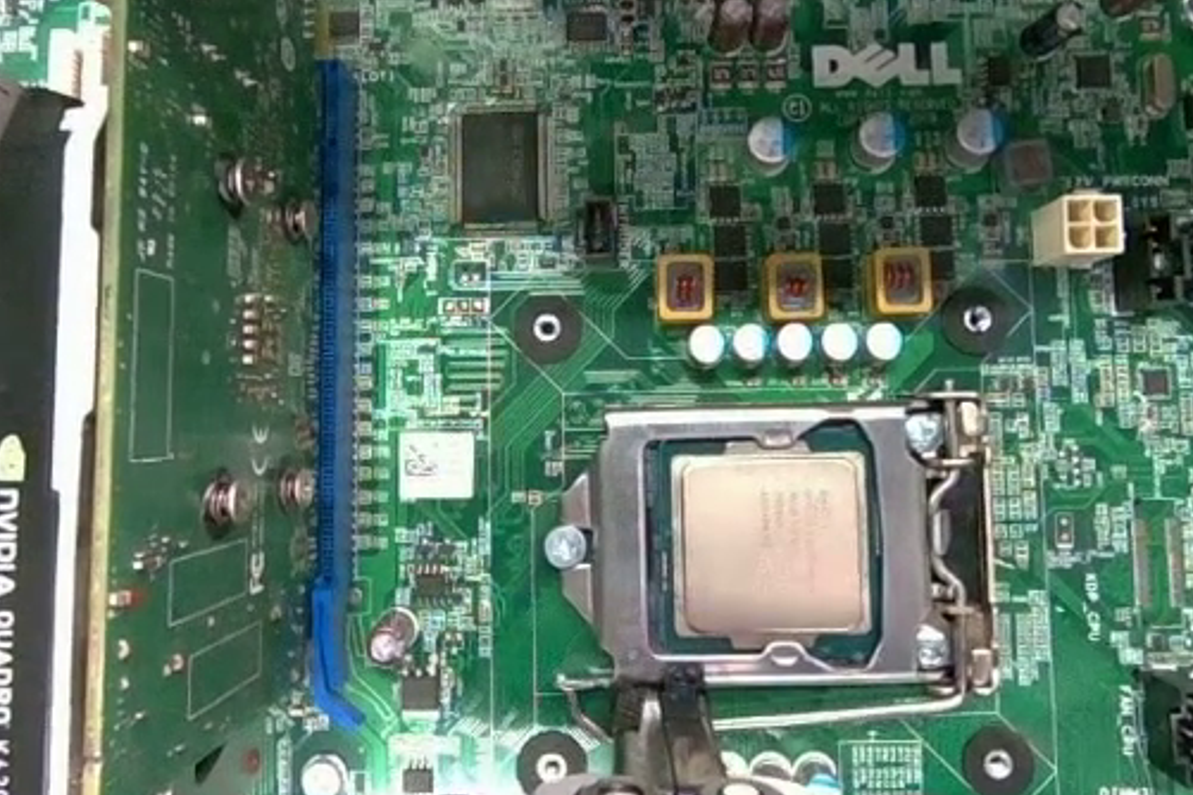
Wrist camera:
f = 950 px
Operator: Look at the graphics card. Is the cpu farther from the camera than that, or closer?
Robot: farther
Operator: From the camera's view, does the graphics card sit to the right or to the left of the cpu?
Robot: left
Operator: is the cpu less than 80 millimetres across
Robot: yes
